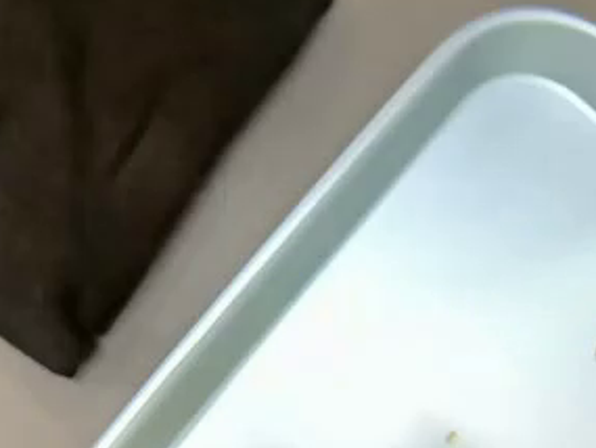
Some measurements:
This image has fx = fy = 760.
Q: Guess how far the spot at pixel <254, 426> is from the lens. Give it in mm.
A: Roughly 240 millimeters
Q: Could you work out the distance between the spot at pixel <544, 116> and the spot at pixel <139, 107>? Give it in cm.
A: Roughly 14.5 centimeters
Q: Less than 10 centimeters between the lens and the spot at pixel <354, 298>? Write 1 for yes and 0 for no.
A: 0
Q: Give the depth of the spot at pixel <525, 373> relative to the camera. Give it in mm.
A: Roughly 249 millimeters
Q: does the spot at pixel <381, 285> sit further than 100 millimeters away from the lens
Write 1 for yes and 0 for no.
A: 1
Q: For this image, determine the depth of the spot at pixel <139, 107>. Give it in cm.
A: Roughly 25.3 centimeters
